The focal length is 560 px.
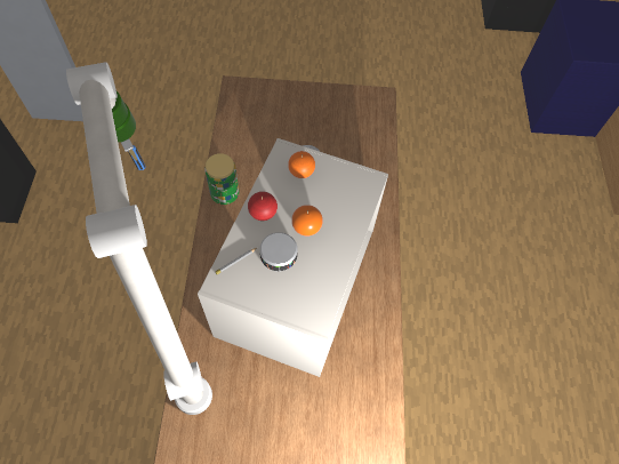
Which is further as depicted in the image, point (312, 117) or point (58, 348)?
point (58, 348)

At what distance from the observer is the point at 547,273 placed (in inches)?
96.53

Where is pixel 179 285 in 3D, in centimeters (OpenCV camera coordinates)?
(-54.4, 22.3, 237.3)

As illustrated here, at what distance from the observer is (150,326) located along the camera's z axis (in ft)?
3.443

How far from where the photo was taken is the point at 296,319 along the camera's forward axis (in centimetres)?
121.6

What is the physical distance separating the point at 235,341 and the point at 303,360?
19.2 cm

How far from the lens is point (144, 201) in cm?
256.1

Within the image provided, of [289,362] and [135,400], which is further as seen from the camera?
[135,400]

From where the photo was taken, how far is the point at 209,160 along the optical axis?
1586 millimetres

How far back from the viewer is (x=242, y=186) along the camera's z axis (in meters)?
1.727

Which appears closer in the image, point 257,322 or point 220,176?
point 257,322

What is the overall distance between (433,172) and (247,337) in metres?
1.601

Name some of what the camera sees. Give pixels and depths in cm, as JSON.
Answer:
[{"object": "can", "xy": [279, 252], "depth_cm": 125.3}, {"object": "jar", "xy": [222, 178], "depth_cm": 157.7}]

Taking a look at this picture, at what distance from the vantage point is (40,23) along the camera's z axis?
2.233 meters

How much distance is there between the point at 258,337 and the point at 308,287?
0.668ft

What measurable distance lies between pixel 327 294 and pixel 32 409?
1474mm

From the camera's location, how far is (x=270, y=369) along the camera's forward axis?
1.462 metres

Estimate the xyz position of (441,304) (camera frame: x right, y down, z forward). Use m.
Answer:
(0.558, 0.307, 2.367)
